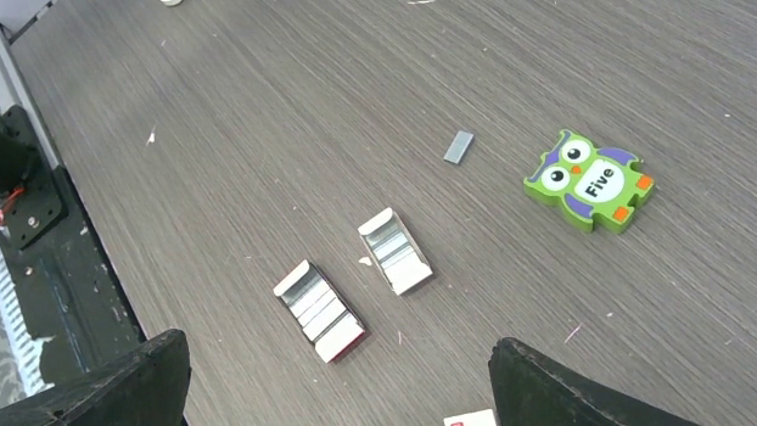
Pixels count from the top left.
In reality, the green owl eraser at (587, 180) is 6.7 centimetres wide.
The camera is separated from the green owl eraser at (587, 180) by 34.3 centimetres.
